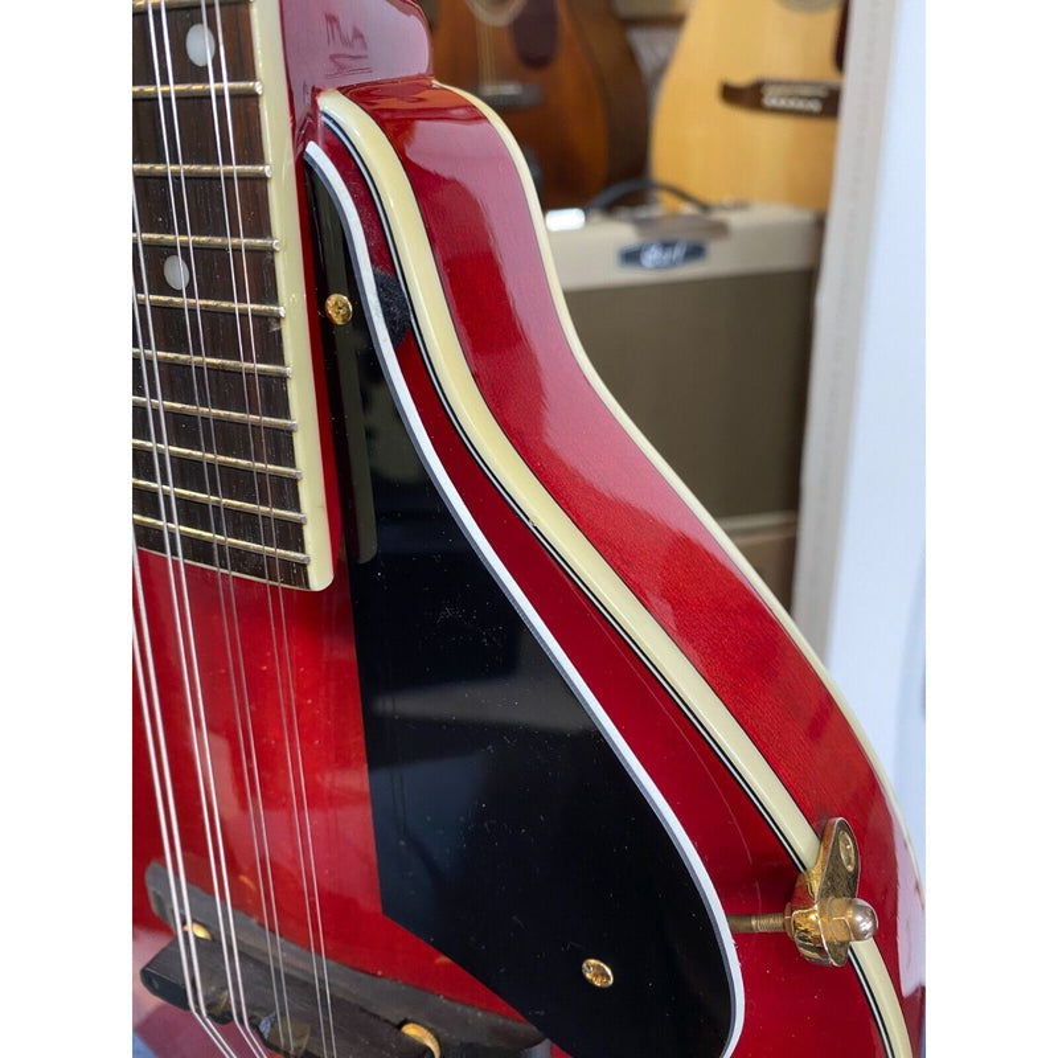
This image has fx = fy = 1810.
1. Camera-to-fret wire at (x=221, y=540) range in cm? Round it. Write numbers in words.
Thirty-five centimetres.
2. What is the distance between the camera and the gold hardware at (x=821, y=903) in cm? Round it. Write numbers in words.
Thirty-two centimetres.
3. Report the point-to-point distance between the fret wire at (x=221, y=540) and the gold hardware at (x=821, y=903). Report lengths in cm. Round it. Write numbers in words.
Thirteen centimetres.
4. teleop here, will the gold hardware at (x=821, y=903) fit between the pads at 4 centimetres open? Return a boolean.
True
